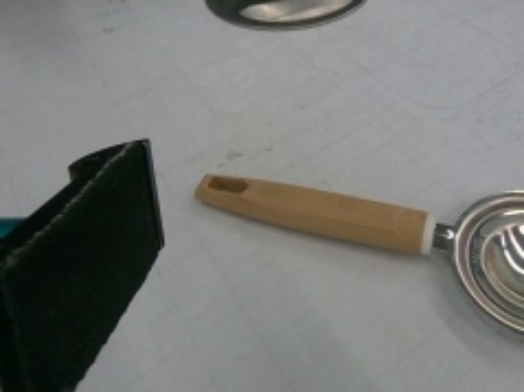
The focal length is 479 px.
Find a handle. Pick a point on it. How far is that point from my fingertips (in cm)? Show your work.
Where the fingertips would meet: at (370, 165), depth: about 11.2 cm
Handle: at (316, 208), depth: about 22.6 cm
Ahead = object depth - fingertip depth = 22.6 - 11.2 = 11.4 cm
Right of the fingertips: about -1.6 cm
Down from the fingertips: about 2.8 cm
Total distance = sqrt(ahead^2 + right^2 + down^2) = sqrt(11.4^2 + (-1.6)^2 + 2.8^2) = 11.8 cm
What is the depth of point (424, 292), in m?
0.204
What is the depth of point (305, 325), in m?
0.196
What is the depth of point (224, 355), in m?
0.189
